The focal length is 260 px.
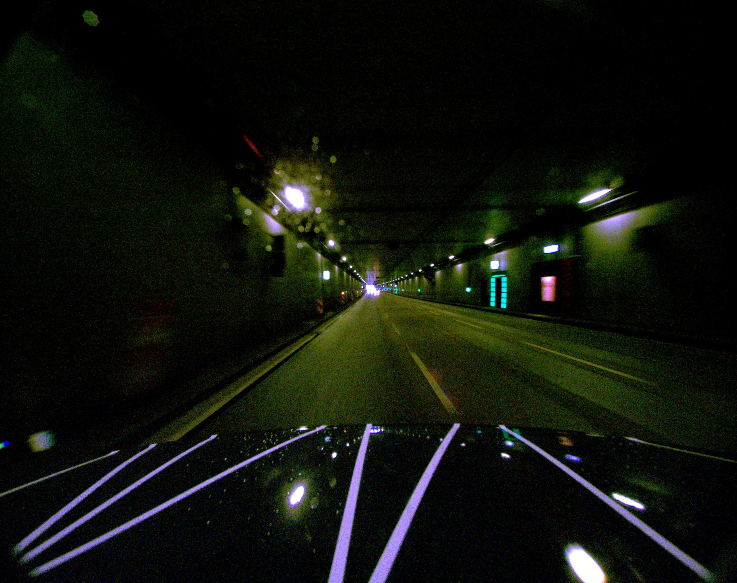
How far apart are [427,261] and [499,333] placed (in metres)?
24.2

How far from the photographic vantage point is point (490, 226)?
14.6m

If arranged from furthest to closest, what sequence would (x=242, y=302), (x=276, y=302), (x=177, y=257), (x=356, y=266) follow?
(x=356, y=266), (x=276, y=302), (x=242, y=302), (x=177, y=257)

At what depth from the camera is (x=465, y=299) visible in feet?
82.6

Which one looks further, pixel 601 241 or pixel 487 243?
pixel 487 243

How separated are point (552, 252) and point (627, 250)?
3.37 meters

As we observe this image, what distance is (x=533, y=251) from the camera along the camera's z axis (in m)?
14.4

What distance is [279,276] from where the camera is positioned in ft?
28.5

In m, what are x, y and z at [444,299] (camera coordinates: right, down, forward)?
(9.09, 0.62, 31.68)

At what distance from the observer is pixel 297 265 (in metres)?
12.3

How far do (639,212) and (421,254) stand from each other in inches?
681

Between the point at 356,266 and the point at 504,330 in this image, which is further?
the point at 356,266

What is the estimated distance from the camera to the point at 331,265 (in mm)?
22185

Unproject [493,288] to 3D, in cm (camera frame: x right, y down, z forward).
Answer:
(918, -43, 1928)

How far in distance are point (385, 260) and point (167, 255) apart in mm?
26290

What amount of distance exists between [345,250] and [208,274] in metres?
16.3

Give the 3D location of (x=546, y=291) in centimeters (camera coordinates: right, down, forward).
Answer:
(874, -12, 1283)

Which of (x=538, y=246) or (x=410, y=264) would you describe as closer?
(x=538, y=246)

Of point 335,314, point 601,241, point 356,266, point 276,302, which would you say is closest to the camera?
point 276,302

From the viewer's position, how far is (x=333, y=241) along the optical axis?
17626 mm

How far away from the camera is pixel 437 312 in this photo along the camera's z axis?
681 inches

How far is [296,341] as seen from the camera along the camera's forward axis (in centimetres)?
868

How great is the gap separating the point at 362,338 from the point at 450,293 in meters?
22.6
